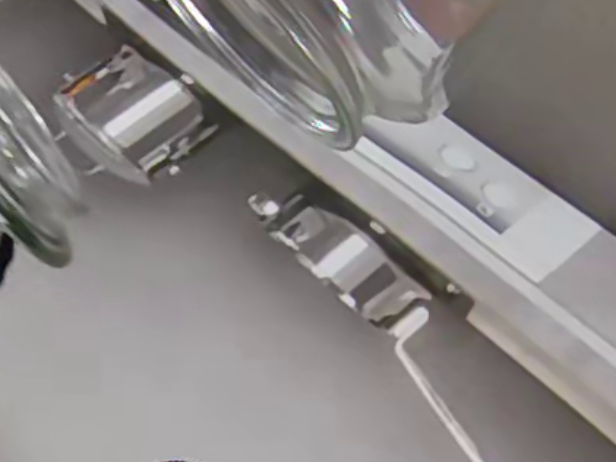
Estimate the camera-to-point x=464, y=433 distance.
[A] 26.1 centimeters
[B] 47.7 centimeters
B
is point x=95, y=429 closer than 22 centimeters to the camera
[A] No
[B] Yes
A
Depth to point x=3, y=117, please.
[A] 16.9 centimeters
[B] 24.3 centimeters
B
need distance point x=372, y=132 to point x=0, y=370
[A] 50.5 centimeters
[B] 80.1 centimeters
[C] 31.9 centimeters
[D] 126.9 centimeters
C
